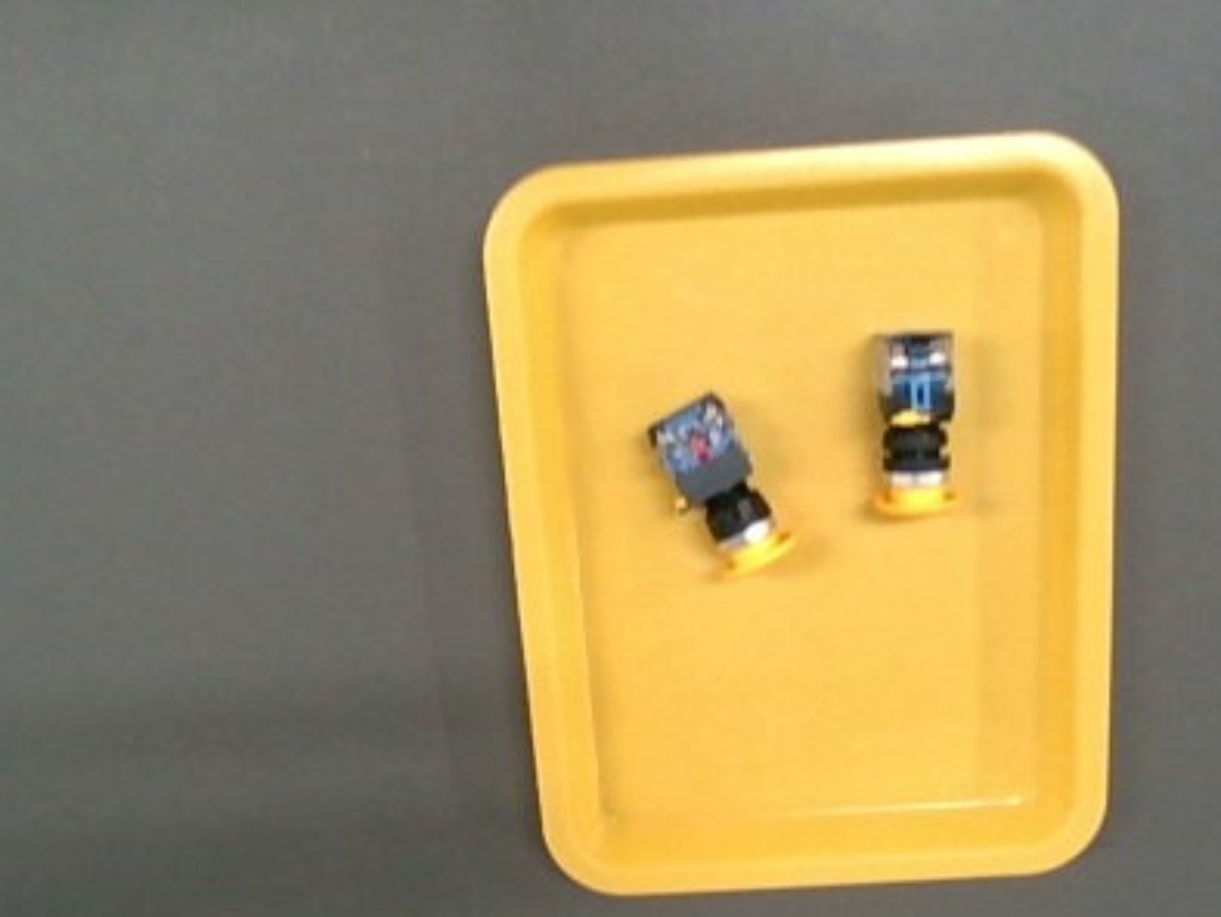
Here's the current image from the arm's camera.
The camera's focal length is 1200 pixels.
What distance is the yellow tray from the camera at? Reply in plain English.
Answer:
It's about 577 millimetres away.
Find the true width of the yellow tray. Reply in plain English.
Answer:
It's about 267 millimetres across.
